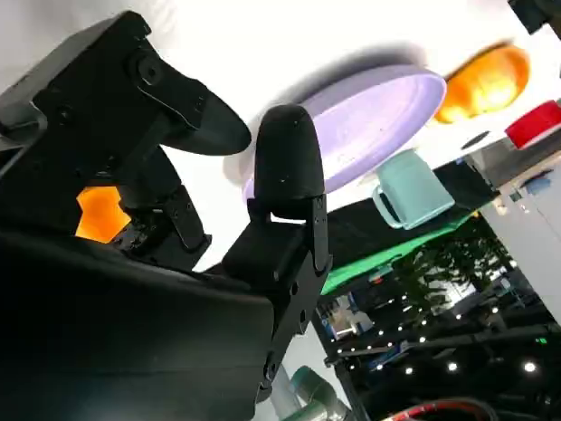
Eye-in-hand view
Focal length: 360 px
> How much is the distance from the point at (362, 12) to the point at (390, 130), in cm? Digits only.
17.9
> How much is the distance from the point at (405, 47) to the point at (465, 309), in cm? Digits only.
395.7
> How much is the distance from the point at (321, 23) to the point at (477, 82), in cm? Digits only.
20.3
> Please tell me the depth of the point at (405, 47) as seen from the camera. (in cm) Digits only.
25.8
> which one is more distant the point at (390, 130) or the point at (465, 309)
point at (465, 309)
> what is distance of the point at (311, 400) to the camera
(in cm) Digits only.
125.1
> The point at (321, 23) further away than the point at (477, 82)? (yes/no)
No
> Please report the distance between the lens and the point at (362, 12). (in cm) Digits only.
20.3
